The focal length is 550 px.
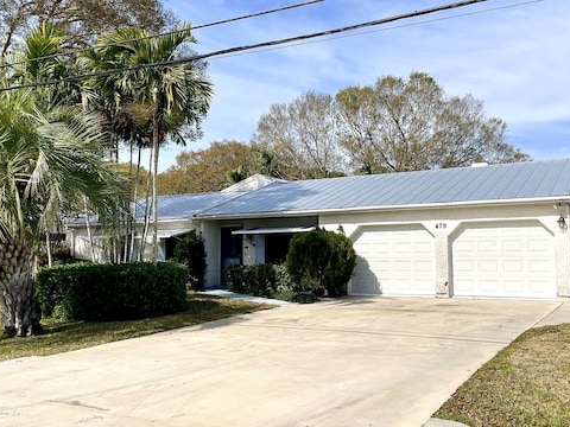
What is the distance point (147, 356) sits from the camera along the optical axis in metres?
8.45

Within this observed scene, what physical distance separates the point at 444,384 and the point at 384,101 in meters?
31.2

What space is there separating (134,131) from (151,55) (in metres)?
3.06

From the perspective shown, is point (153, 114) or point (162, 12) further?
point (162, 12)

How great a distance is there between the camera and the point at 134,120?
1543 cm

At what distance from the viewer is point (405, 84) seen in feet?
116

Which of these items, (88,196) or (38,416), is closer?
(38,416)

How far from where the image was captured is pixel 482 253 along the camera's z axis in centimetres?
1545

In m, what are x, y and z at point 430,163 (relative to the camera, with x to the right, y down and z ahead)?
(9.43, -3.27, 35.19)

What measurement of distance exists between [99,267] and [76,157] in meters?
3.36

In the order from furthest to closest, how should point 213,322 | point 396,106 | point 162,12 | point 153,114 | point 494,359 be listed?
point 396,106 > point 162,12 > point 153,114 > point 213,322 > point 494,359

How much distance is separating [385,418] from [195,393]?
87.6 inches

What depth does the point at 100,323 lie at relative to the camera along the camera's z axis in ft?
39.8

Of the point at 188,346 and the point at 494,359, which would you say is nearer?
the point at 494,359

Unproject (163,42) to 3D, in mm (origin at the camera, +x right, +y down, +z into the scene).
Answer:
(-3049, -4309, 13904)

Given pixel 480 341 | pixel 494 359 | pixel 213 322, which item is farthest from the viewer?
pixel 213 322

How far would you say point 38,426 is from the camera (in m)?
5.13

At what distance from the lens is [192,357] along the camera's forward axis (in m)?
8.19

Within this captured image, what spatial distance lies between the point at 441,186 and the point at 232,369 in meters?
12.3

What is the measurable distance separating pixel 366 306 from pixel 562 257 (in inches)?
209

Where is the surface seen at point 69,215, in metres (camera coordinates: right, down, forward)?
(-4.09, 0.03, 10.59)

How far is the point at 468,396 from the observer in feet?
17.7

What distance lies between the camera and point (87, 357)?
854 centimetres
